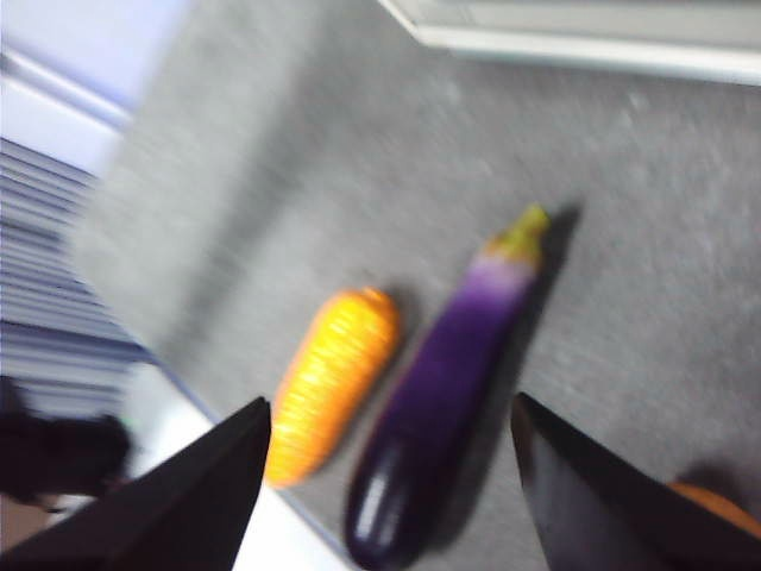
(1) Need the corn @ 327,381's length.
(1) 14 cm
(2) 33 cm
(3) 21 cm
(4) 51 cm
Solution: (1) 14 cm
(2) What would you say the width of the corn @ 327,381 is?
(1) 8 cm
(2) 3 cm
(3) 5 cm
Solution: (3) 5 cm
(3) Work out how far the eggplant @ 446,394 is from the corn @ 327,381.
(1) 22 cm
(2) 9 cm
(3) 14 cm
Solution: (2) 9 cm
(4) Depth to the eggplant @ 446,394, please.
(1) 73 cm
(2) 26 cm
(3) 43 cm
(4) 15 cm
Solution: (2) 26 cm
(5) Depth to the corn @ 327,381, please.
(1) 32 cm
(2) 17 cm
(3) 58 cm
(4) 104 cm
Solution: (1) 32 cm
